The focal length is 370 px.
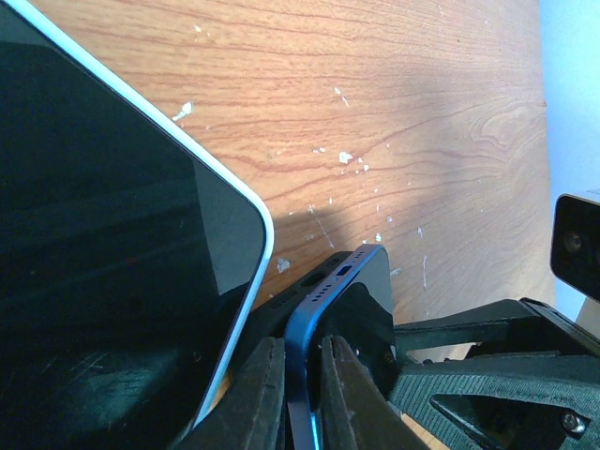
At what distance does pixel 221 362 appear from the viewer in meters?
0.094

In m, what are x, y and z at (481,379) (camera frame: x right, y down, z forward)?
(0.067, 0.056, 0.132)

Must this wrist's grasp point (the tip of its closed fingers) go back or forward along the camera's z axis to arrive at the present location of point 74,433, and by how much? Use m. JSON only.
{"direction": "back", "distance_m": 0.025}

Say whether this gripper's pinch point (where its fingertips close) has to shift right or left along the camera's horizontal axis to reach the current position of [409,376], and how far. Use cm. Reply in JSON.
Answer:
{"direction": "right", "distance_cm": 4.0}

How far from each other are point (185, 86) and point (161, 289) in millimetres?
56

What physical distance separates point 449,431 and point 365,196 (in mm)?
101

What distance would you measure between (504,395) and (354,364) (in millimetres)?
89

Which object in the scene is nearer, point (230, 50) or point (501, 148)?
point (230, 50)

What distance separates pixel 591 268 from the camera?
0.154 m

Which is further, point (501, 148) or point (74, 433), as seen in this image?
point (501, 148)

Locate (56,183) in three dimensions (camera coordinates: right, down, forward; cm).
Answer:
(-4.5, -0.8, 6.8)

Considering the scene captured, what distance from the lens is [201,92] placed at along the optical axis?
0.342 ft

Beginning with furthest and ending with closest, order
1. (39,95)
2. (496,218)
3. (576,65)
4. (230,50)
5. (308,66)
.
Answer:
(576,65) > (496,218) > (308,66) > (230,50) > (39,95)

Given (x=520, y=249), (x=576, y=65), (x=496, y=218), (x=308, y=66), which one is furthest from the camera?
(x=576, y=65)

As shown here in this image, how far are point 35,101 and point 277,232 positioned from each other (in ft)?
0.254

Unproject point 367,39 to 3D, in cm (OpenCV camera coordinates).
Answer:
(3.3, -8.7, 17.0)

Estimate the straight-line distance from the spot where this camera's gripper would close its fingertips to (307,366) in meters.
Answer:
0.009

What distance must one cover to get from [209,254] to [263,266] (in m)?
0.018

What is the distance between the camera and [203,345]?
91 mm

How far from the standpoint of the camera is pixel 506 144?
0.351 m

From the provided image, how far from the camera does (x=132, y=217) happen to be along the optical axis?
78 millimetres

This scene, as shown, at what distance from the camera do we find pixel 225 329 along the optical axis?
0.095 metres

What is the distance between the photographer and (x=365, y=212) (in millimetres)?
167

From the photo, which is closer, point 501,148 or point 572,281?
point 572,281

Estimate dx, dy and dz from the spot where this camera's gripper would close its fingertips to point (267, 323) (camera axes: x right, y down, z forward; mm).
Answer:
(-10, -7, 9)

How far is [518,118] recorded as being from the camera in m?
0.388

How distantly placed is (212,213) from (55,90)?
0.041 metres
